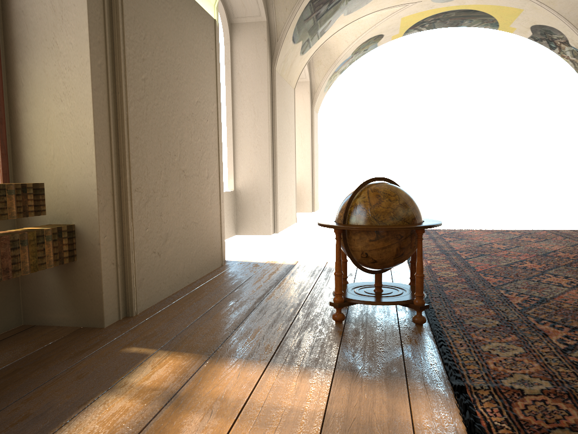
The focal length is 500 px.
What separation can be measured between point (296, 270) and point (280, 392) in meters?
4.41

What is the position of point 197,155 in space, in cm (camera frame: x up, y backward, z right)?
(104, -724, -133)

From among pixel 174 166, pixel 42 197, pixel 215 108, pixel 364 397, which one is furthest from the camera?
pixel 215 108

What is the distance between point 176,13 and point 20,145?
2.77 metres

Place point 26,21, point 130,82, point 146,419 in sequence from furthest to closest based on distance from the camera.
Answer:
point 130,82 > point 26,21 > point 146,419

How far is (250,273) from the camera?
302 inches

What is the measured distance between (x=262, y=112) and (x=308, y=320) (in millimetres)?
8253

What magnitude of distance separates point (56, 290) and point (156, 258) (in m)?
1.20

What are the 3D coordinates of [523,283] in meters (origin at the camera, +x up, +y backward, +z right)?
(-0.74, -6.50, 3.05)

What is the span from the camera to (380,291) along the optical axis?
5.27m

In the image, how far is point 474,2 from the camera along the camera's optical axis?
57.9 feet

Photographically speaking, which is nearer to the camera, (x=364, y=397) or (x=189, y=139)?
(x=364, y=397)

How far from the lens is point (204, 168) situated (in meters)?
7.55

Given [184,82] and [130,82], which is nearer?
[130,82]

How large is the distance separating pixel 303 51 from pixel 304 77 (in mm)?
5094

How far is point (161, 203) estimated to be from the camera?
19.8ft

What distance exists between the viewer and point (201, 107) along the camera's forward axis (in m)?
7.42

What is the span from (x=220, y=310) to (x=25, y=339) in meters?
1.92

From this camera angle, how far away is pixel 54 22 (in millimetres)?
4725

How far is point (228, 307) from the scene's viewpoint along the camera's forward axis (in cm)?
568

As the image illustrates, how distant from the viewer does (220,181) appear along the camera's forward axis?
8.26m

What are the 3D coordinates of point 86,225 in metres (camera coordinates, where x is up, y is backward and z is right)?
(0.01, -4.88, -1.97)

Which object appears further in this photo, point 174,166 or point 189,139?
point 189,139
